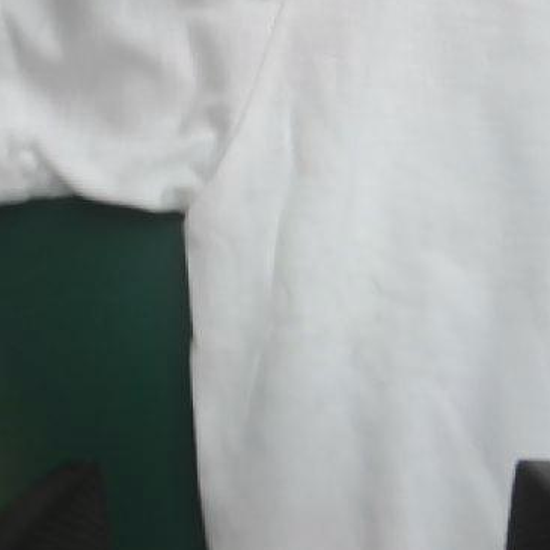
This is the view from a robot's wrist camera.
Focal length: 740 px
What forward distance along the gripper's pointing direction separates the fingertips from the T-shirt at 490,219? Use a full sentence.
The forward distance from the fingertips along the tool axis to the T-shirt at 490,219 is 10.3 centimetres.
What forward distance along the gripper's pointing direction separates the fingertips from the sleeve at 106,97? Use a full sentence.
The forward distance from the fingertips along the tool axis to the sleeve at 106,97 is 10.6 centimetres.
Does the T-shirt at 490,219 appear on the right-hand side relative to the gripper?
Yes
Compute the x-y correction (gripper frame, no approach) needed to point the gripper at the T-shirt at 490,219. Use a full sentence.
Aligning the claw with the T-shirt at 490,219 in the end effector's frame takes 5.1 centimetres right and 2.4 centimetres up.
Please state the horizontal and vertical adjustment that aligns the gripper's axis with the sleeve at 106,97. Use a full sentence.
To center the sleeve at 106,97 on the tool axis, the gripper moves 5.3 centimetres left and 5.6 centimetres up.
